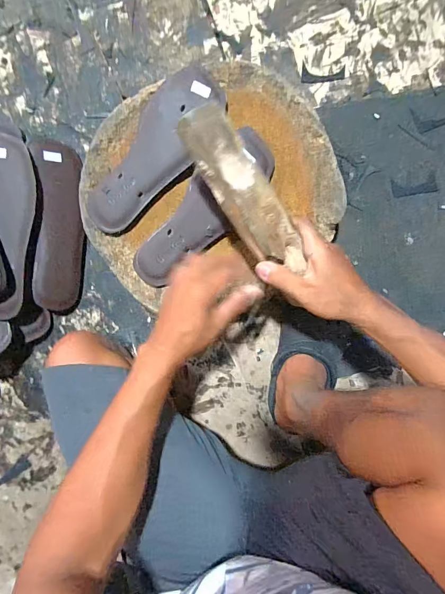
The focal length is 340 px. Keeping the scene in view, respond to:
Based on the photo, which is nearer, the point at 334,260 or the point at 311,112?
the point at 334,260

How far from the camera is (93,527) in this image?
30.9 centimetres

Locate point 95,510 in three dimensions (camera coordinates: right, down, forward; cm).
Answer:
(-11.6, 19.4, 31.4)

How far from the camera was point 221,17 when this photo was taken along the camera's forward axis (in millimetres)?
537

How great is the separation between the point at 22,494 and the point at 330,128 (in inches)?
31.46

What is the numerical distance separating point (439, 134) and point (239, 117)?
31.8 cm

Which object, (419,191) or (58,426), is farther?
(419,191)

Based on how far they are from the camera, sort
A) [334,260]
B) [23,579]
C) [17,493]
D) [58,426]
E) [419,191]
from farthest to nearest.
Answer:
[17,493] → [419,191] → [58,426] → [334,260] → [23,579]

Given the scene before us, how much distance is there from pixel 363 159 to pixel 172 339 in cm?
41.6

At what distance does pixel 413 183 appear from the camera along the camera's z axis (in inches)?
21.31

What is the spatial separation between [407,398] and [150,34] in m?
0.62

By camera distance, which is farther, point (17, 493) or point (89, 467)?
point (17, 493)

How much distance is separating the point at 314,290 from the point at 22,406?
1.724 feet

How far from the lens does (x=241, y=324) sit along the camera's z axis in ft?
1.94

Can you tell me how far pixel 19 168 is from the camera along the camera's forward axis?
0.49 meters

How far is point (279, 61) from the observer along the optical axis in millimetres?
534

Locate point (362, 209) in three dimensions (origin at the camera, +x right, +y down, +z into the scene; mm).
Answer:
(227, -141, 559)

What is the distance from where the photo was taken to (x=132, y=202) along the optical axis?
482 mm

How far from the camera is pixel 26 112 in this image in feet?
1.82

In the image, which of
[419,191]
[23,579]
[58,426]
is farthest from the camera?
[419,191]

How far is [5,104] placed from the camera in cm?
55.4

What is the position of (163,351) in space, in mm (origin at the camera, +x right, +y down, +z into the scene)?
(-66, 61, 385)

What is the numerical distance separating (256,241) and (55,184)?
0.35m
